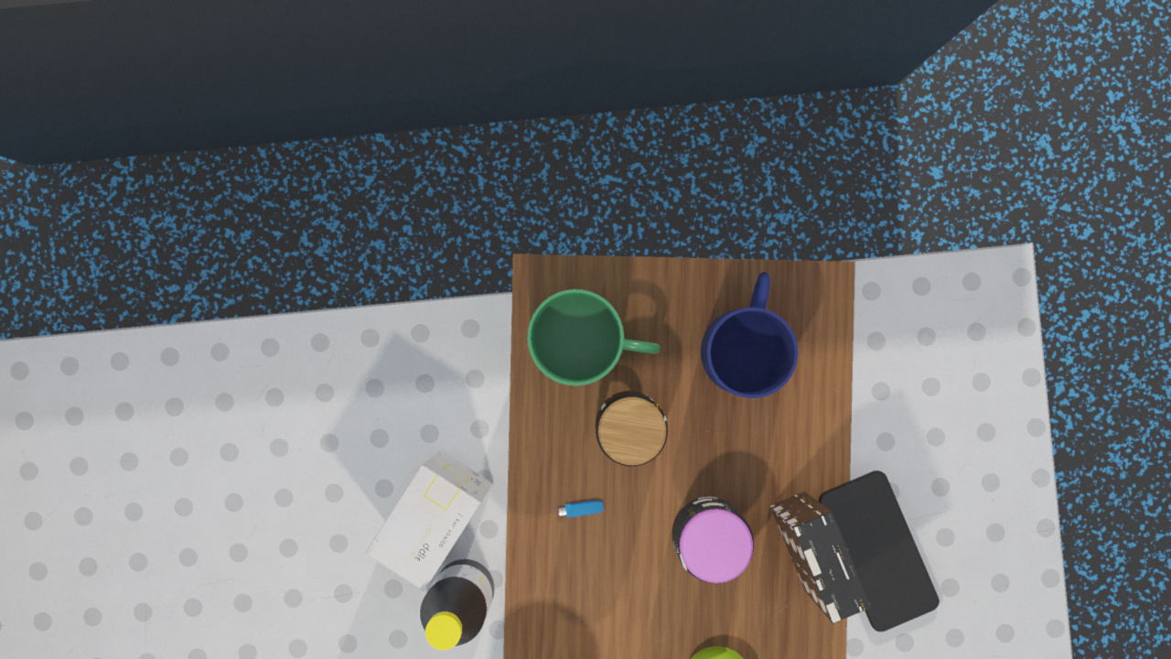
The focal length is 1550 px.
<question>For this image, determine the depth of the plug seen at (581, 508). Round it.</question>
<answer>The plug seen at (581, 508) is at a depth of 1.5 m.</answer>
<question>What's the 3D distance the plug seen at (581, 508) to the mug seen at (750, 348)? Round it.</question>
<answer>The Euclidean distance from the plug seen at (581, 508) to the mug seen at (750, 348) measures 0.2 m.</answer>
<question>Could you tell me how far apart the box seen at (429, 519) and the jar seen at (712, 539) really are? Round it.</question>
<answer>Measured in 3D, the distance from the box seen at (429, 519) to the jar seen at (712, 539) is 0.3 m.</answer>
